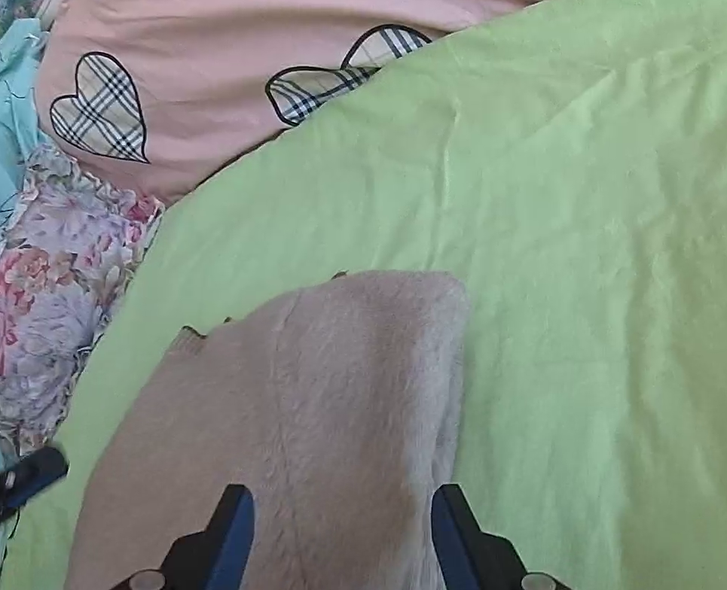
Range to point (53, 115), in centimetres?
=> 57.9
How far from the camera would you say point (537, 435) is, in centimetres?
=> 18.2
What's the z-distance of point (123, 315) from the camera, in centimetres?
=> 57.2
Give me the range from the camera to point (309, 176). Use centimetres.
=> 44.0
Judging by depth only, is point (368, 363) nearer to the viewer than point (241, 262)? Write 1 for yes and 0 for no.
=> 1
